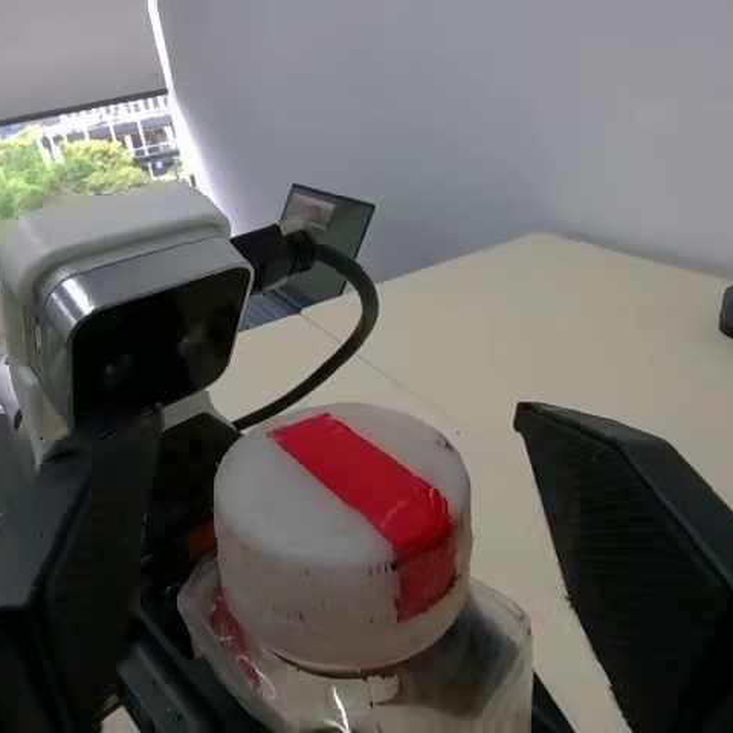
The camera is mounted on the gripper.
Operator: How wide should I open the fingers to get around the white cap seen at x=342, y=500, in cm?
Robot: Best guess: 3.5 centimetres.
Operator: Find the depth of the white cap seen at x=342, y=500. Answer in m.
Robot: Close to 0.079 metres.
